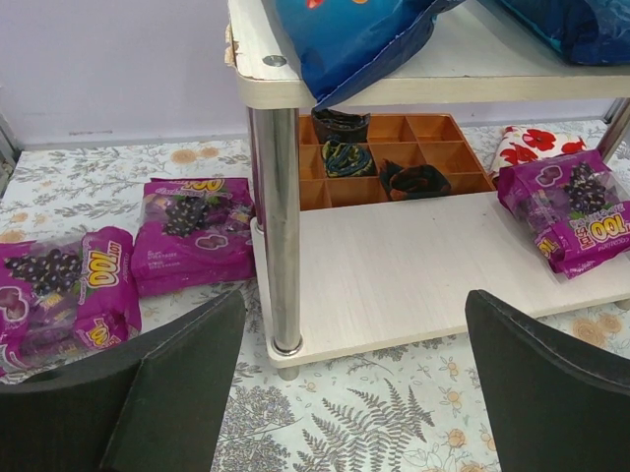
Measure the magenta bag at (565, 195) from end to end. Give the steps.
Real span ≈ 14.7 cm
Endpoints: (539, 161), (612, 257)
Span in the image = √((612 - 539)² + (257 - 161)²) = 121 px
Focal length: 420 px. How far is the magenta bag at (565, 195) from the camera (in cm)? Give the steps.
Distance = focal length × real span / span in the image = 420 × 14.7 / 121 = 51.0 cm
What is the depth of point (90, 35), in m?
0.59
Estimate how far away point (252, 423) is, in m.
0.42
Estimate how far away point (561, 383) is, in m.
0.08
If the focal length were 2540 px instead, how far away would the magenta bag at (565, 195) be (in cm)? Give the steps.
Distance = focal length × real span / span in the image = 2540 × 14.7 / 121 = 308.6 cm
